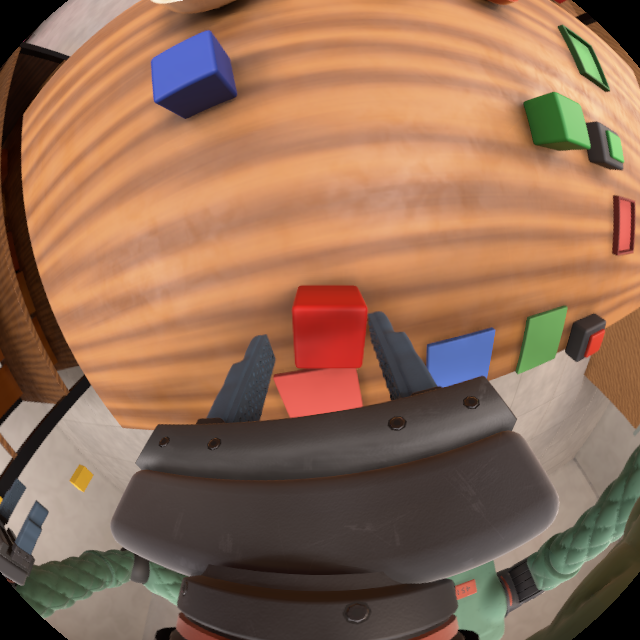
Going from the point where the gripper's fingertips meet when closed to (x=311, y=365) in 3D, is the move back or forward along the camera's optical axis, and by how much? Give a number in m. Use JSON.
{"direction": "forward", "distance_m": 0.039}

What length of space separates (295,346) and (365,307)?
60 mm

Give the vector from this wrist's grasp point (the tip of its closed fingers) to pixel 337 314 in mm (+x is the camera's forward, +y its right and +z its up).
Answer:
(20, 13, 15)

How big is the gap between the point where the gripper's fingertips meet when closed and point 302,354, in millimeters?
40

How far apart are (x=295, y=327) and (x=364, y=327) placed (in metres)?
0.050

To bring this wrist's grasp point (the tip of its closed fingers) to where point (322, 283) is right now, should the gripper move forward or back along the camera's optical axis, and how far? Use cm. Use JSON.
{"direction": "forward", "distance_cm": 6.8}

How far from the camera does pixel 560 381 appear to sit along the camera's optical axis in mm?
1348

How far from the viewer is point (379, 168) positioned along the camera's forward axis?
17.5cm

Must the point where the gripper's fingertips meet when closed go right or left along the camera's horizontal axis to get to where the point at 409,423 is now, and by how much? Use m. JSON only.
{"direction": "right", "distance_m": 0.022}

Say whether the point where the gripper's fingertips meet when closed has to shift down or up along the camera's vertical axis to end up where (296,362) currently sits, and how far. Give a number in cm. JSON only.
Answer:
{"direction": "down", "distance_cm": 2.3}

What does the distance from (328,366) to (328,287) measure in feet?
0.221

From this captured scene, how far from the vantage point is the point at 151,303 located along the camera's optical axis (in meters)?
0.227

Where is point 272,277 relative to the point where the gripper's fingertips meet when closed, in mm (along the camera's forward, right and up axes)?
(65, -43, 50)

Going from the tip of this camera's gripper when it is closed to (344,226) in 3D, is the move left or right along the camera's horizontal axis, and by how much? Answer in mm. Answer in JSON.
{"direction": "right", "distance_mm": 21}

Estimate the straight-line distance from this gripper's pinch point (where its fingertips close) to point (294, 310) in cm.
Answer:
3.2

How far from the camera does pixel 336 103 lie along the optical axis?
0.491ft

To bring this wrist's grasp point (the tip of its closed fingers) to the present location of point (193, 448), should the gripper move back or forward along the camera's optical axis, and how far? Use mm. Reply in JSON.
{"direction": "back", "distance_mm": 94}

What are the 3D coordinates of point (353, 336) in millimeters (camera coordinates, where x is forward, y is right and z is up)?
(180, 25, -12)

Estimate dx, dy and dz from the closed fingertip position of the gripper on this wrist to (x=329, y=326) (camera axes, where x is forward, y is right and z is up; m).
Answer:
(0.024, 0.007, 0.006)

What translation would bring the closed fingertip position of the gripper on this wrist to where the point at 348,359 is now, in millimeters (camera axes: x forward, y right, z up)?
(37, 23, -20)
